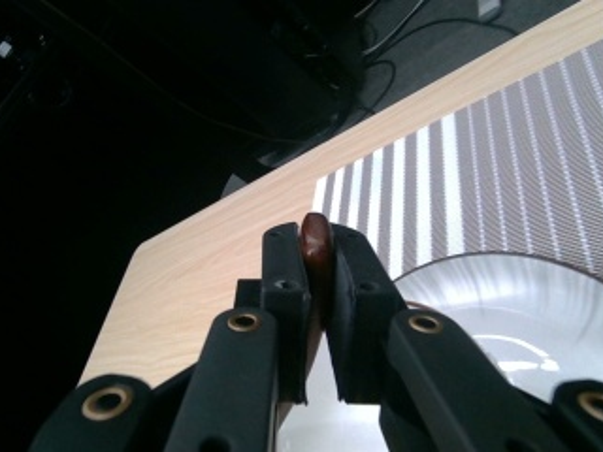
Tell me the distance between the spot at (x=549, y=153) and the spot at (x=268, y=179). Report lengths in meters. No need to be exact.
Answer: 0.32 meters
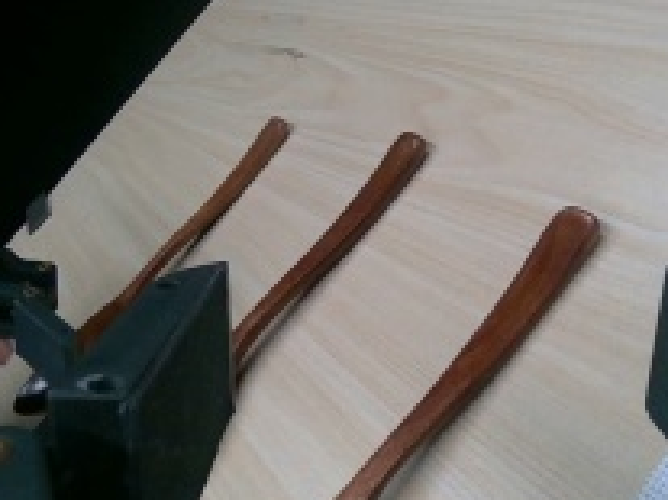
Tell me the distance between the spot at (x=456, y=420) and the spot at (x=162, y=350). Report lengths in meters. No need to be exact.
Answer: 0.13 meters
